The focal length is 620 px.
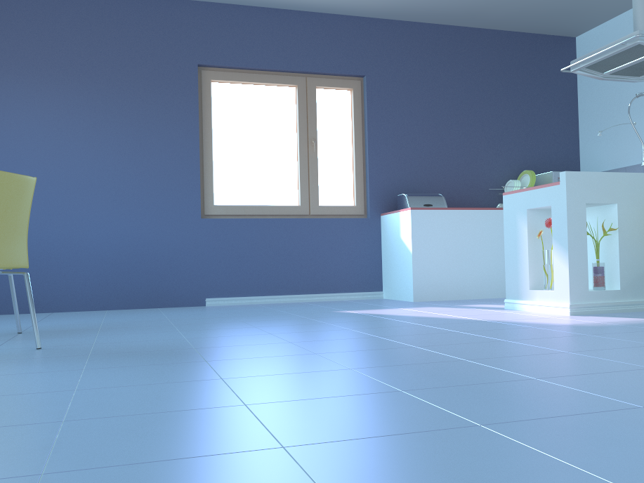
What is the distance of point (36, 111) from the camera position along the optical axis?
4.70 metres

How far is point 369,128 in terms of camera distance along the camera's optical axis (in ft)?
18.2

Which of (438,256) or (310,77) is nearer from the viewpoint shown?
(438,256)

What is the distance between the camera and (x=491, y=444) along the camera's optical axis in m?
1.07

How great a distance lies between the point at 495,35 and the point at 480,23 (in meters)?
0.25

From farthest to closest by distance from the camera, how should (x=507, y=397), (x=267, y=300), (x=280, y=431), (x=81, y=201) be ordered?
(x=267, y=300)
(x=81, y=201)
(x=507, y=397)
(x=280, y=431)

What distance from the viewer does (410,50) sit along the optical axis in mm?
5686

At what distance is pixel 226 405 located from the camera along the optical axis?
1.41 meters

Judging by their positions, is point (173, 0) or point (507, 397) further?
point (173, 0)

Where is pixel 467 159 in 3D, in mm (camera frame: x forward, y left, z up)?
(5820, -1348, 765)

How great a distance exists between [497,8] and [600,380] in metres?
4.61

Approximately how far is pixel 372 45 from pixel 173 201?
225 centimetres

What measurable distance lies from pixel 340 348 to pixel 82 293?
10.1 ft

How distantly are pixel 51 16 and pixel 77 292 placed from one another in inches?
83.7

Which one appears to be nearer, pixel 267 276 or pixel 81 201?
pixel 81 201

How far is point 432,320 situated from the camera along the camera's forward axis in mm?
3351

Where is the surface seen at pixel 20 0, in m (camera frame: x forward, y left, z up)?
(4.70, 2.28, 1.83)

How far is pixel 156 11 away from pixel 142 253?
1943 mm

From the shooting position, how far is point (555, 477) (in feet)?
2.96

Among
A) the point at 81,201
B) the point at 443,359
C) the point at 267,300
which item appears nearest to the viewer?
the point at 443,359

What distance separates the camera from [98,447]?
1096mm

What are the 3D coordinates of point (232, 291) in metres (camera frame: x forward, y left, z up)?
(5.10, 0.73, -0.41)

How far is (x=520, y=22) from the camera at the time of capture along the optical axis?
5.82 metres
